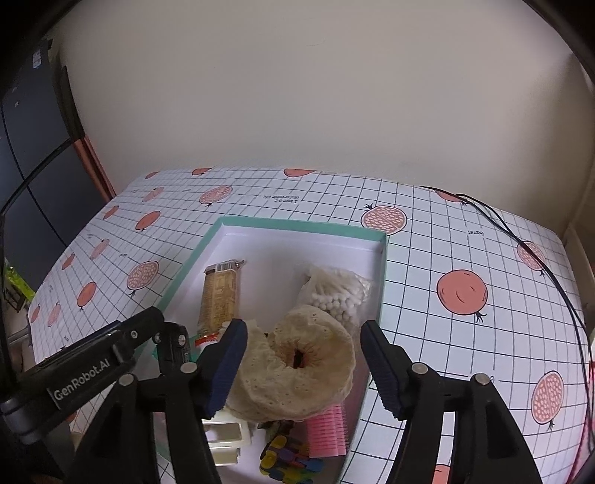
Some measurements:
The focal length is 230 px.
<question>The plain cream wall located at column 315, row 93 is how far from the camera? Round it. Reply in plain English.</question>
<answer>The depth is 35 centimetres.</answer>
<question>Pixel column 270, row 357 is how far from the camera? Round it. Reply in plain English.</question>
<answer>The depth is 13 centimetres.</answer>
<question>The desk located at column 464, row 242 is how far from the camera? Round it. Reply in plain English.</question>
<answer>The depth is 26 centimetres.</answer>
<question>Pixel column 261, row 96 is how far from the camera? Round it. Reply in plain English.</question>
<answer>The depth is 39 centimetres.</answer>
